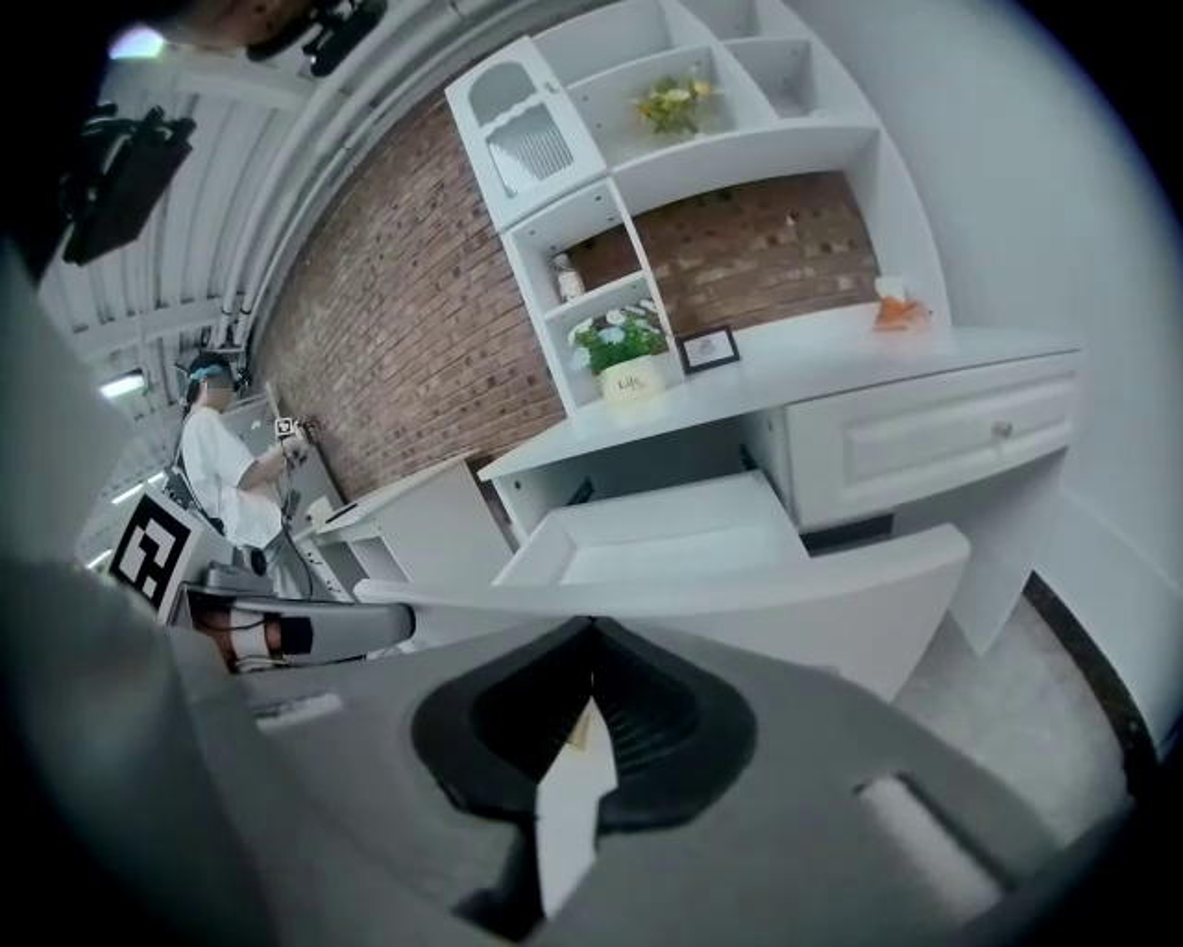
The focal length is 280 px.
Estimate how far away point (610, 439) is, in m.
0.32
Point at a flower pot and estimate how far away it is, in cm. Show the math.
Position in the image: (625, 383)
Edge pixels: (601, 391), (659, 372)
Span in the image = √((659 - 601)² + (391 - 372)²) = 61 px
Physical span ≈ 11.6 cm
Depth = focal length × physical span / span in the image = 280 × 11.6 / 61 = 53.2 cm
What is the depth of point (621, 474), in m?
0.74
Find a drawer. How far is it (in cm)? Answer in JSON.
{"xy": [843, 459], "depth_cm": 23.6}
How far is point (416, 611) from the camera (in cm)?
15.3
